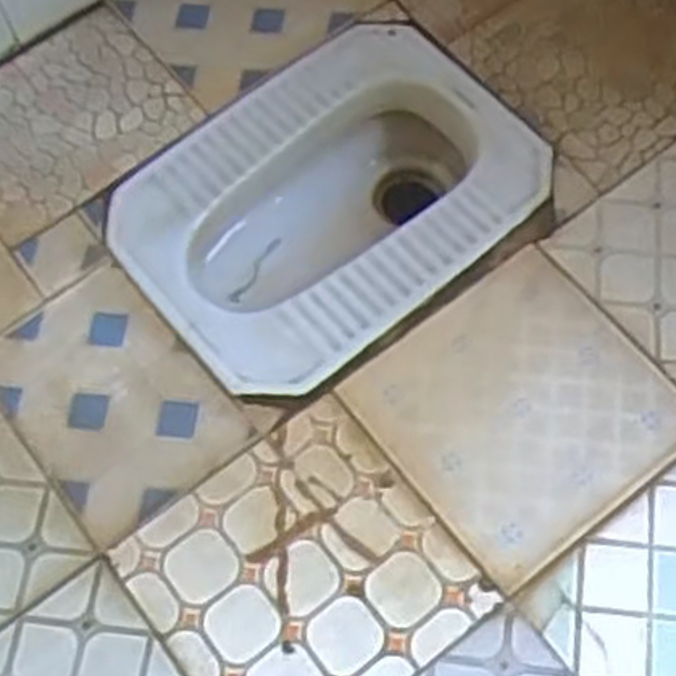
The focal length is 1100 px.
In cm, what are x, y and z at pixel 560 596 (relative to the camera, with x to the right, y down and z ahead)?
(22.5, 26.0, 110.7)

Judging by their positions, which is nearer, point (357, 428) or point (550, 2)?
point (357, 428)

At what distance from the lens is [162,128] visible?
1358mm

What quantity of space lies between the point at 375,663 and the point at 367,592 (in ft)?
0.229

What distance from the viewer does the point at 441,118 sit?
1.391 metres

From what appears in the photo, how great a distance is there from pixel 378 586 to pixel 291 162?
1.769 feet

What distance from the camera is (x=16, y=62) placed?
4.597 ft

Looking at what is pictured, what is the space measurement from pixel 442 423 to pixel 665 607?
293mm

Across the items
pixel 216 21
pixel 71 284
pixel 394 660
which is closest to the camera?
pixel 394 660

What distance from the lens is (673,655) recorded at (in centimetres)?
107.6

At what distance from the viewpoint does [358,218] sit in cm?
145.9

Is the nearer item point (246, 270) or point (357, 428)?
point (357, 428)

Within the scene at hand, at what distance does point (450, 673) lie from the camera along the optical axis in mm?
1085

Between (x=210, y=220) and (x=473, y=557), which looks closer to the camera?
(x=473, y=557)

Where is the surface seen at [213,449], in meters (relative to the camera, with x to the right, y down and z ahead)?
(-0.133, 0.119, 1.188)

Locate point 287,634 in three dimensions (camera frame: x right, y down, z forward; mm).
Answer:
(-50, 297, 1109)

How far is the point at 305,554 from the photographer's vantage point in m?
1.142

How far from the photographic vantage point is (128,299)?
126.1 centimetres

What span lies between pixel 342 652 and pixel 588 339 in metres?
0.424

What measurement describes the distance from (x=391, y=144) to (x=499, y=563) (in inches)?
22.79

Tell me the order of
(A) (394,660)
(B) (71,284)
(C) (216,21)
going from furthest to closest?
(C) (216,21) > (B) (71,284) > (A) (394,660)

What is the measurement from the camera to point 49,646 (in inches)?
44.01

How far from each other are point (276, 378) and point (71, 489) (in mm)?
247
